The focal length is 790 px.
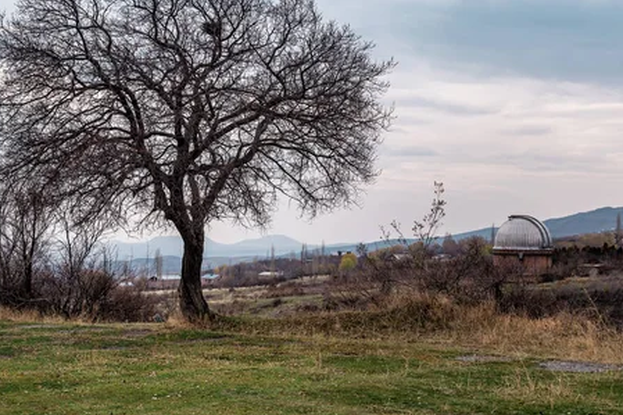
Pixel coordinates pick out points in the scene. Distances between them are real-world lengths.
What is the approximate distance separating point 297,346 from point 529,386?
655 centimetres

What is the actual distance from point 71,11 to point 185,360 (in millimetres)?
10606

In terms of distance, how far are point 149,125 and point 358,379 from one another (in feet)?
34.8

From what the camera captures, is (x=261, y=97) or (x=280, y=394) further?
(x=261, y=97)

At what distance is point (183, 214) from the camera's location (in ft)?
65.0

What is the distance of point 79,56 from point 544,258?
41.9 meters

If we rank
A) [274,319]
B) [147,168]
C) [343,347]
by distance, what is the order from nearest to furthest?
[343,347] → [147,168] → [274,319]

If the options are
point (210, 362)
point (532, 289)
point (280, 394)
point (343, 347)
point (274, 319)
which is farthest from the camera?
point (532, 289)

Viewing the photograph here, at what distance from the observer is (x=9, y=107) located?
766 inches

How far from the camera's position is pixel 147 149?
763 inches

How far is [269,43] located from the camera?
67.7 feet

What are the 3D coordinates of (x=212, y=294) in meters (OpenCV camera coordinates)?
(-9.13, 8.09, 73.60)

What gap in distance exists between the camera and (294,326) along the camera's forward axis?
20.6 m

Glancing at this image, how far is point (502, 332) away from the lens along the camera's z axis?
18555 millimetres

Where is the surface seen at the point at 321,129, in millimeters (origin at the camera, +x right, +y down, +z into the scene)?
(249, -1999, 20335)

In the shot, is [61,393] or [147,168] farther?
[147,168]

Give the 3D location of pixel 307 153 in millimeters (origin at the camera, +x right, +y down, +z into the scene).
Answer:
(-110, -1423, 20800)

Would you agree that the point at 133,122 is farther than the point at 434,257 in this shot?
No

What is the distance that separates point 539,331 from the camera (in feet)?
60.8

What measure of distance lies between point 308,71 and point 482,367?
10057mm

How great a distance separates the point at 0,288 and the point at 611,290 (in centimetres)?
2645

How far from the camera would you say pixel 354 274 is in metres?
31.5

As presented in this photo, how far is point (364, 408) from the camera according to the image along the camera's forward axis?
9.26m
